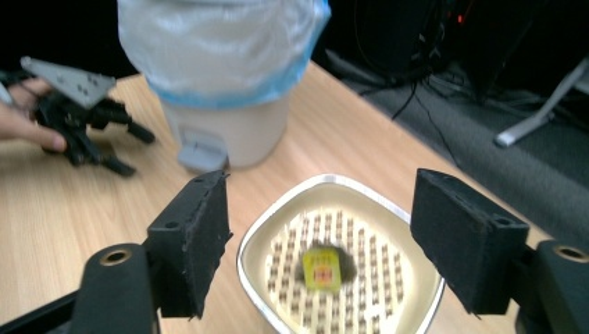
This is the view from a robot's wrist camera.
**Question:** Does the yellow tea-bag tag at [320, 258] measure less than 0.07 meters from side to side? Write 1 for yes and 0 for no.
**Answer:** 1

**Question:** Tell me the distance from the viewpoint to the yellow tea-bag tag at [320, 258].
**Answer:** 250 millimeters

